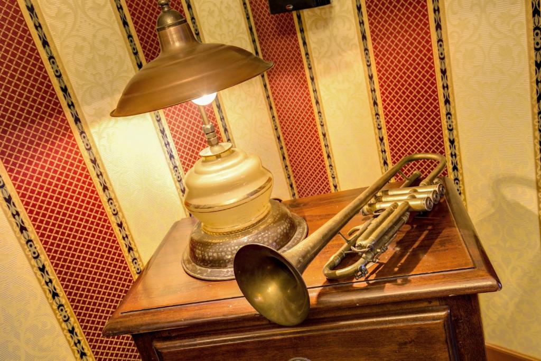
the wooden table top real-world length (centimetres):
51
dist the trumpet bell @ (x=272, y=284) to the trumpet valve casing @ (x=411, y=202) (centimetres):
25
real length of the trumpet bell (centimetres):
13
